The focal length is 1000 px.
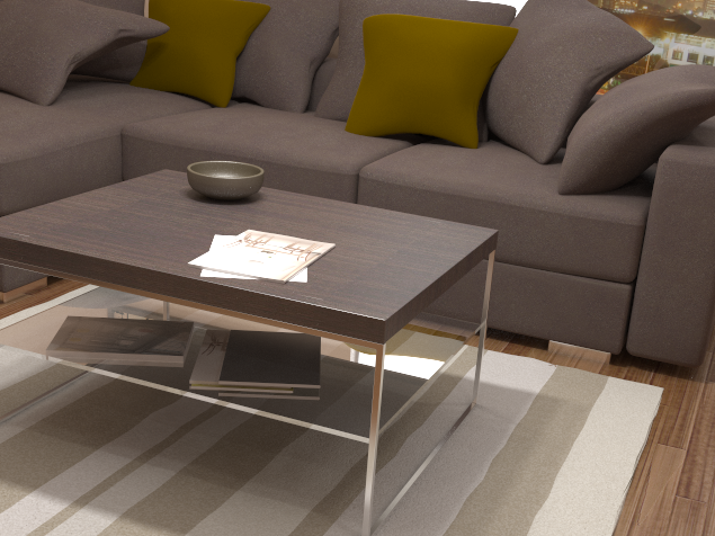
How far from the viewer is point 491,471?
262cm

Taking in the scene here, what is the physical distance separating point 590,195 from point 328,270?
1.34 metres

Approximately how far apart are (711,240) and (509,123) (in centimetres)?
105

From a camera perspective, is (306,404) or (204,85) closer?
(306,404)

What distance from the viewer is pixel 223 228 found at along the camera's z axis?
8.72 feet

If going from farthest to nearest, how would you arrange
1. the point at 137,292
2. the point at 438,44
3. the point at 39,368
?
the point at 438,44 > the point at 39,368 > the point at 137,292

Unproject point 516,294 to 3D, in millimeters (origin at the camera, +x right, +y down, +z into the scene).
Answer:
(552, 92, 3445)

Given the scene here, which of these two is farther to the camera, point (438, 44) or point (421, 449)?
point (438, 44)

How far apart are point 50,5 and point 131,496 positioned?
8.44 ft

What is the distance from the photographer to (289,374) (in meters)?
2.45

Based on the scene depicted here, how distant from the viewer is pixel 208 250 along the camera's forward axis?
2464 mm

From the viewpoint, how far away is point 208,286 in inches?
88.6

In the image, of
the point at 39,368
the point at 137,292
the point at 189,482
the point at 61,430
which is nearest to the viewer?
the point at 137,292

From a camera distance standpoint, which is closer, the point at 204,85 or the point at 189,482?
the point at 189,482

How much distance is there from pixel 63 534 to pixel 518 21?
110 inches

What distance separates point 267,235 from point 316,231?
0.16m

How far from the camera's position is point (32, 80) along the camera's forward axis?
13.2 feet

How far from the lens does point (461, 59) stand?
3.95 m

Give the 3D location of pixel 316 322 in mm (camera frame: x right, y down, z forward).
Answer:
(-87, 118, 2161)

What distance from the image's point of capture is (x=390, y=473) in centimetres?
258

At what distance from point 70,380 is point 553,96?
6.50 feet

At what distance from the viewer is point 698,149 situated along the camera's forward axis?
3224mm

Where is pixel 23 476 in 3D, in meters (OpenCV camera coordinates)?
(-0.81, 0.51, 2.46)
